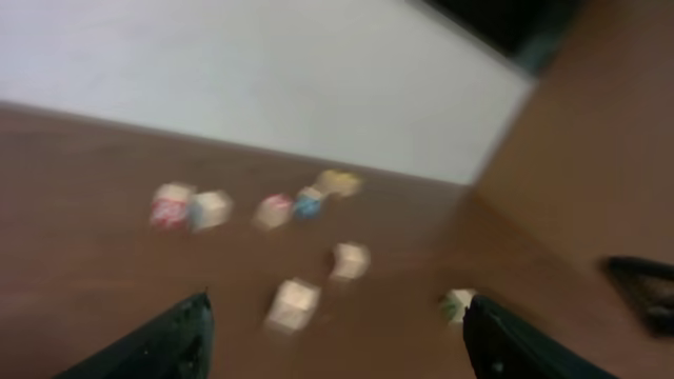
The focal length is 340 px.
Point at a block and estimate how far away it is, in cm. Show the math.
Location: (212, 204)
Endpoints: (207, 192), (213, 226)
Size in the image = sqrt((213 - 207)^2 + (226 - 192)^2) = 35 px
Actual size: about 4.3 cm
Distance from the camera = focal length * actual size / size in the image = 340 * 4.3 / 35 = 41.8 cm
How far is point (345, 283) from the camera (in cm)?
45.0
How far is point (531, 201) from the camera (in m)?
0.968
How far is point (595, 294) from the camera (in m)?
0.823
